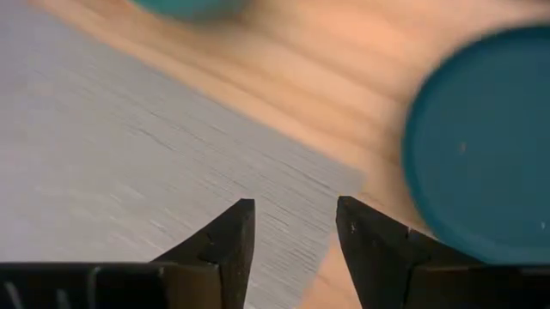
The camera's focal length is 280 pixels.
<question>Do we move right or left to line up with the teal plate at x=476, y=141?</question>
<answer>right</answer>
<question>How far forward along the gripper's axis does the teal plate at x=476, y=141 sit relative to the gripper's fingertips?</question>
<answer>about 0.120 m</answer>
